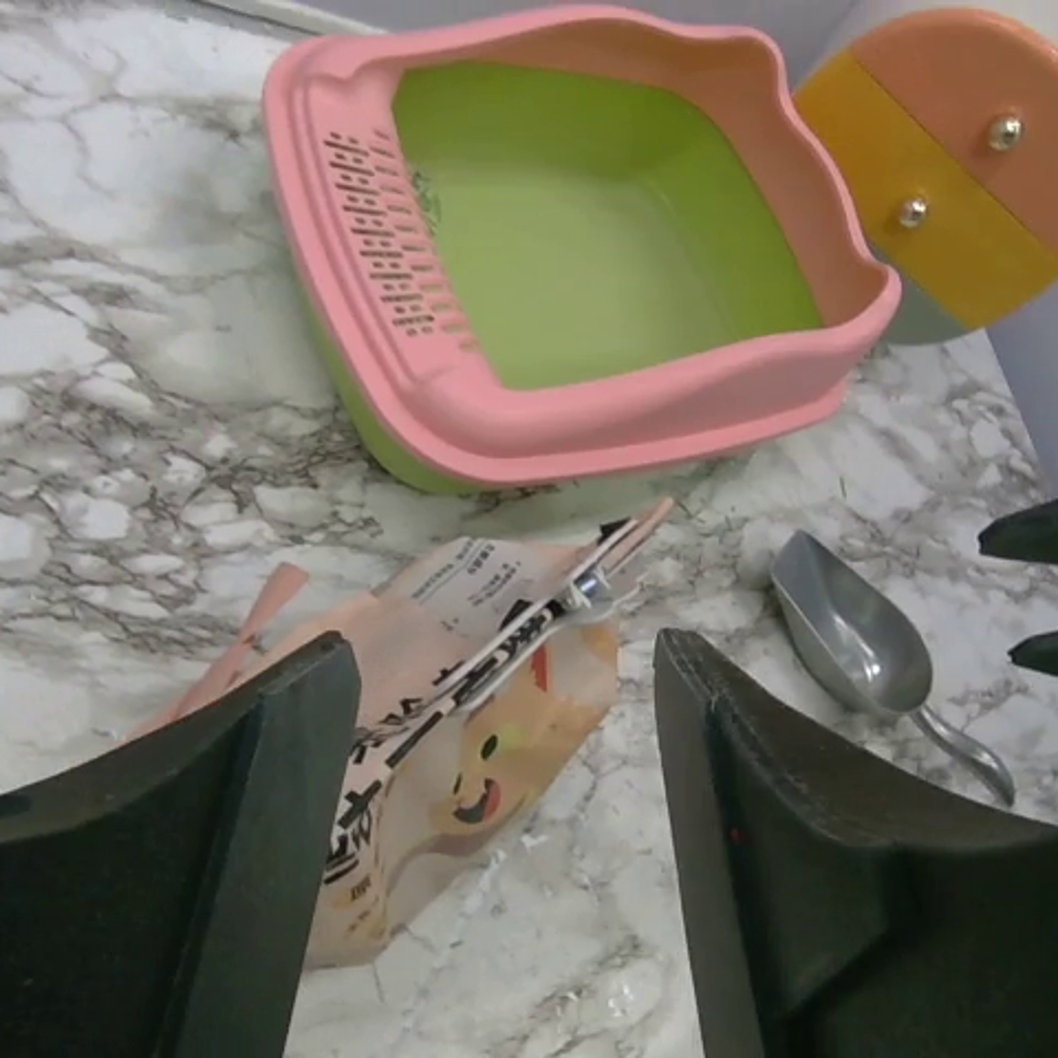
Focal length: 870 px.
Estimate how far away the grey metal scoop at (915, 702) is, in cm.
57.4
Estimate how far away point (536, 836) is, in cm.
44.9
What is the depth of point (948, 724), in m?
0.631
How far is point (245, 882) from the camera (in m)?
0.091
